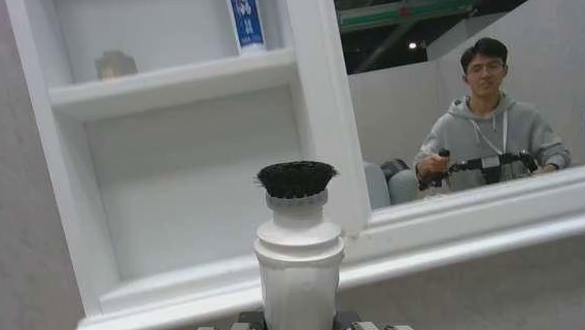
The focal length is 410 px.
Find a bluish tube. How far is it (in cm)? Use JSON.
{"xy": [248, 26], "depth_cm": 47.0}
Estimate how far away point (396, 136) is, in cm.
50.5
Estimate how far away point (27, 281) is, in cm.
52.5
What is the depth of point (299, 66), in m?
0.430
